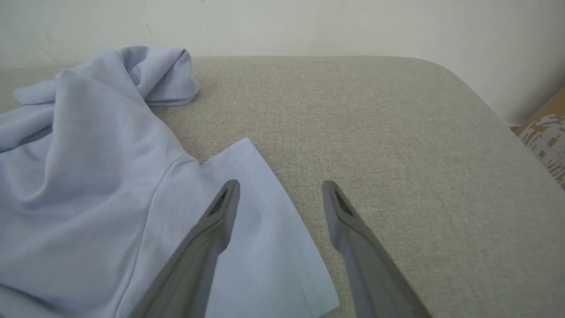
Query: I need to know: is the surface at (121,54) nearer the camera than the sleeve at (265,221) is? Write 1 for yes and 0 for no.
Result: 0
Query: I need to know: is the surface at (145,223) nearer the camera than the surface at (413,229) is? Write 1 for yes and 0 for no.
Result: 1
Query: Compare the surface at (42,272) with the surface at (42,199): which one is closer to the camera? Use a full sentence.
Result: Comparing the surface at (42,272) and the surface at (42,199), the smaller distance from the camera belongs to the surface at (42,272).
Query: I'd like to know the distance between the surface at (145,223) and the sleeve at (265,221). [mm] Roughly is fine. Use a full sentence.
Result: Taking depth into account, the surface at (145,223) and the sleeve at (265,221) are 78 mm apart.
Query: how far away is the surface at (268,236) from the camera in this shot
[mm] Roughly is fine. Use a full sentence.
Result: In this image, the depth of the surface at (268,236) is roughly 145 mm.
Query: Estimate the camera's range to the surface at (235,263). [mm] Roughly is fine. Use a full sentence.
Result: The estimated depth of the surface at (235,263) from the camera is 140 mm.
